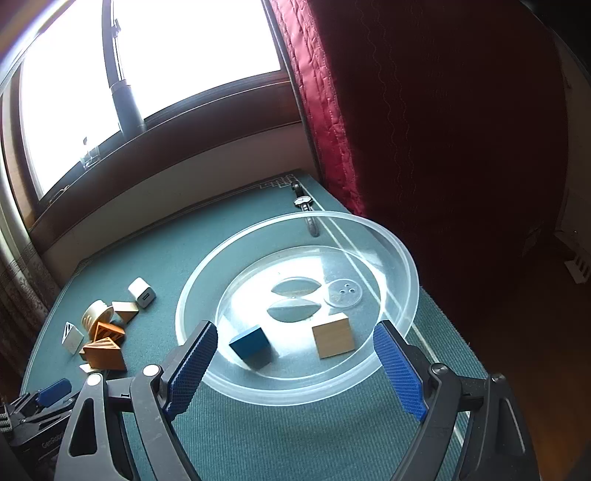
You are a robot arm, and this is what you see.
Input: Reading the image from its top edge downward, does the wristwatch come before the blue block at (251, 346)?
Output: Yes
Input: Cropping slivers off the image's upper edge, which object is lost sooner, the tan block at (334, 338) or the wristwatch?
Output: The wristwatch
